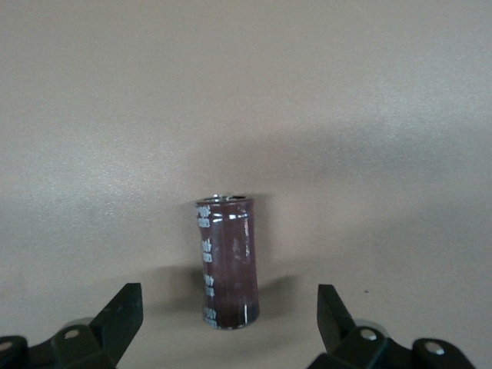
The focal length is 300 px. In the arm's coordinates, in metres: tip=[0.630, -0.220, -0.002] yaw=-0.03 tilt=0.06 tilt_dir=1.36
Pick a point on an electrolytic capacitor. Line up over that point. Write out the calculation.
Electrolytic capacitor: at (227, 263)
Going straight down, the gripper lands at: (229, 300)
Offset right in the picture ~ 0.001 m
Offset up in the picture ~ 0.027 m
Picture right, in the arm's axes = (cos(yaw), sin(yaw)) = (cos(-0.03), sin(-0.03)) = (1.000, -0.030)
Picture up, in the arm's axes = (-sin(yaw), cos(yaw)) = (0.030, 1.000)
Move = offset right * picture right + offset up * picture up = 0.001 * (1.000, -0.030) + 0.027 * (0.030, 1.000) = (0.002, 0.027) m
New position = tip + move = (0.630, -0.220) + (0.002, 0.027) = (0.632, -0.193) m
Length of the move = sqrt(0.002**2 + 0.027**2) = 0.027 m
Already lined up (within 0.02 m)? 0.027 >= 0.02, so no
